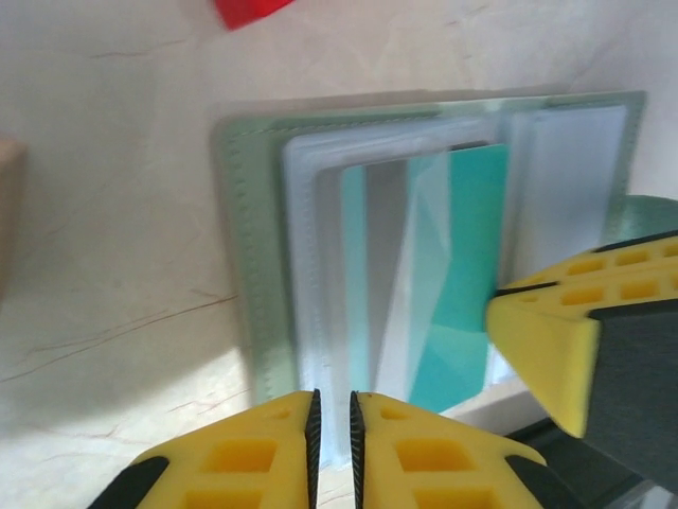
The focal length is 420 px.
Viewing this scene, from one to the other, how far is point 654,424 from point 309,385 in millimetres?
83

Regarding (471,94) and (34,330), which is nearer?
(34,330)

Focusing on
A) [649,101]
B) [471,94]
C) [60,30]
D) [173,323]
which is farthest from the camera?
[649,101]

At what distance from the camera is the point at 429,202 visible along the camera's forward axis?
112 mm

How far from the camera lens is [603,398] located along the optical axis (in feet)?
0.327

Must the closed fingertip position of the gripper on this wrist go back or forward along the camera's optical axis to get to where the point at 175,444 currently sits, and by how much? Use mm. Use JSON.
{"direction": "back", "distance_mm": 27}

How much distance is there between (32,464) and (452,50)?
5.49 inches

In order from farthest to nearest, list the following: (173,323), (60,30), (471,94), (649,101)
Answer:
(649,101), (471,94), (173,323), (60,30)

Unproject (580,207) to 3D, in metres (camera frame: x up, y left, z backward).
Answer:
(0.018, -0.092, -0.154)

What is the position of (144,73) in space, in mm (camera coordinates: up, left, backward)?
(34, 35, -76)

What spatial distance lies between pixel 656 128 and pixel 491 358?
124 millimetres

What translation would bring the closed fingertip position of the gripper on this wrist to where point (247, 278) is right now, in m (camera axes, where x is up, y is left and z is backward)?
(0.030, 0.021, -0.007)

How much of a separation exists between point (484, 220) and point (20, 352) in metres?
0.118

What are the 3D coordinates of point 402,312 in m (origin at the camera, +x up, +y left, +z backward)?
(-0.016, -0.020, -0.119)

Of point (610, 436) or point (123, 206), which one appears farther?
point (610, 436)

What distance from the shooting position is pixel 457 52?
110 mm

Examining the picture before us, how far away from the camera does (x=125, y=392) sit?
0.093m

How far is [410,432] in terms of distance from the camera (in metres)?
0.070

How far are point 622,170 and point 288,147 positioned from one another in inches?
5.75

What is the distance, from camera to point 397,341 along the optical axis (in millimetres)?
121

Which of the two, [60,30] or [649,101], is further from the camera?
[649,101]

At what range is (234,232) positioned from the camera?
0.095 m

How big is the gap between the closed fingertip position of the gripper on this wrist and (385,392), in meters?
0.036

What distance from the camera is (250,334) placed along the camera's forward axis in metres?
0.105

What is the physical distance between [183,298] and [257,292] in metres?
0.017

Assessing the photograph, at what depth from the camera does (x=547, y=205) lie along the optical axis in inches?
5.60

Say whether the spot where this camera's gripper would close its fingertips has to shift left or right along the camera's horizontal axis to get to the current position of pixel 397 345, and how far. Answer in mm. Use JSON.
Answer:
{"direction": "right", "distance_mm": 18}
